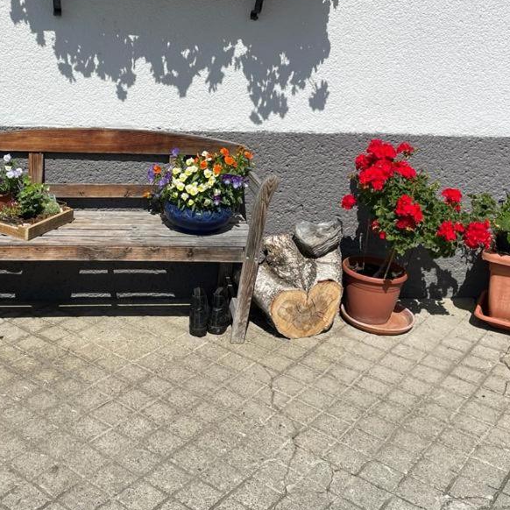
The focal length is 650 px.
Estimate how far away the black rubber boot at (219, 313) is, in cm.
372.5
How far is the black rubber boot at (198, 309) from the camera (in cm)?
369.1
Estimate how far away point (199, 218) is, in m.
3.514
